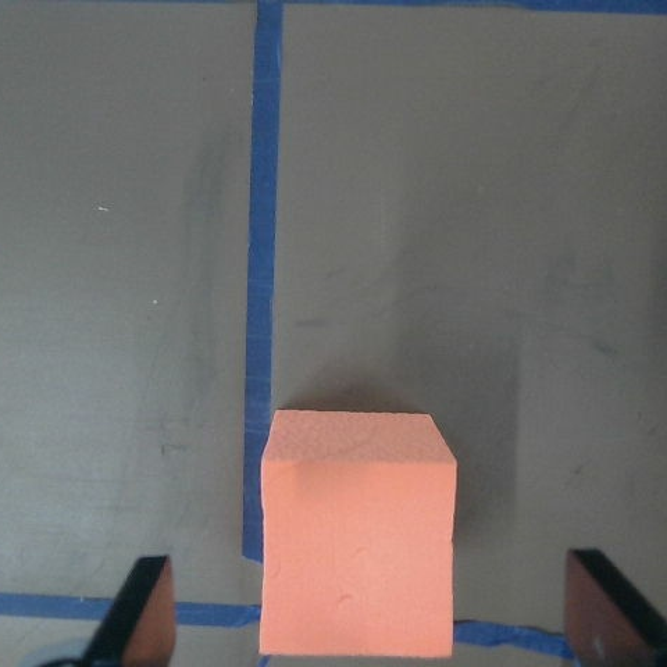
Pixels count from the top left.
what is distance of the orange block at (359, 485) to the camera
(in mm) A rough figure will do. Format: JSON
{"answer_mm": 192}
So if I just push forward from here, do I pass within 24 millimetres of the orange block at (359, 485)? Format: JSON
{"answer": true}
